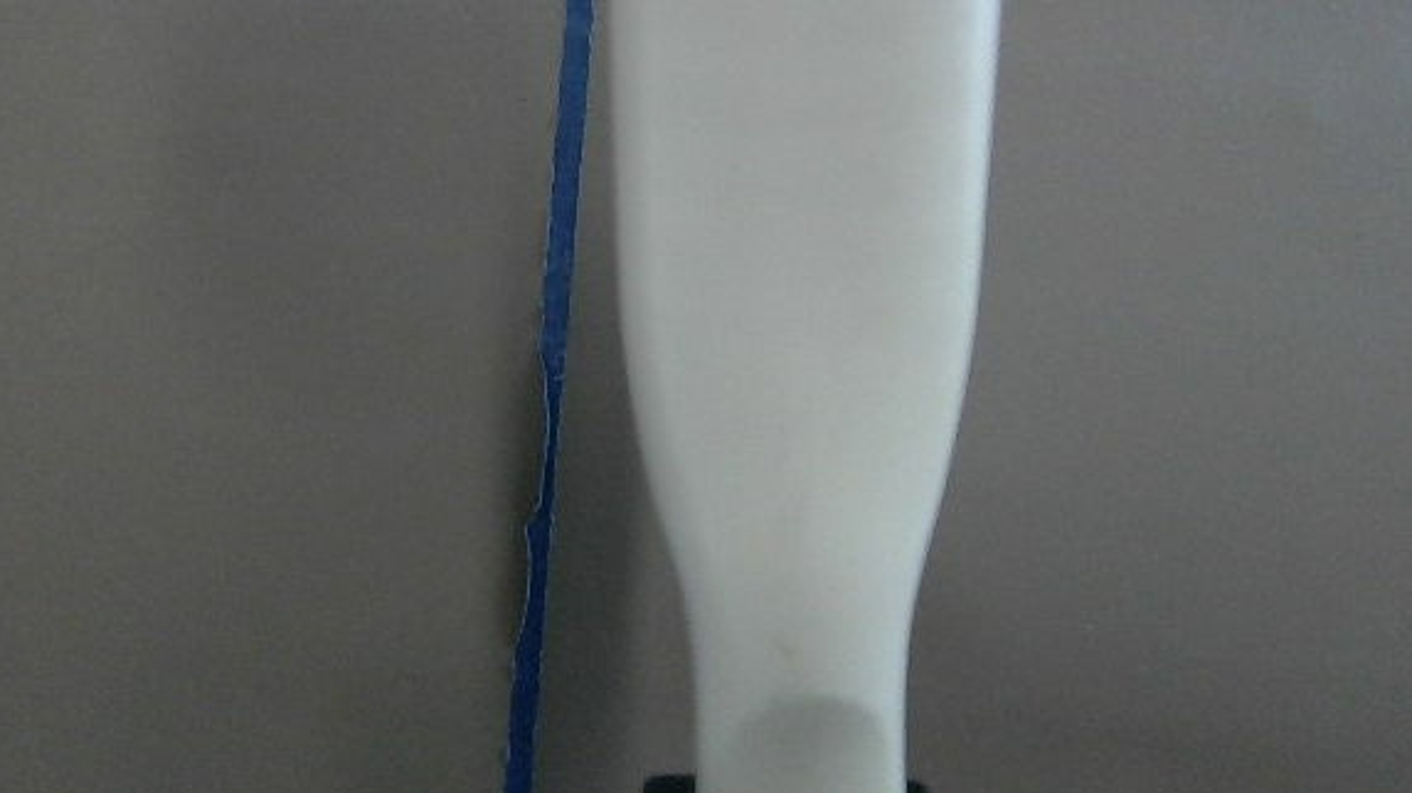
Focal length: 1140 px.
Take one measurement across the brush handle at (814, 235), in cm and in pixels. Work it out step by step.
Real span ≈ 4.1 cm
Endpoints: (619, 231), (981, 239)
Apparent span = √((981 - 619)² + (239 - 231)²) = 362 px
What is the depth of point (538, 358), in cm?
40.2
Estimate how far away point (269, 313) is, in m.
0.401
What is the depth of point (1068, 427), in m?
0.404
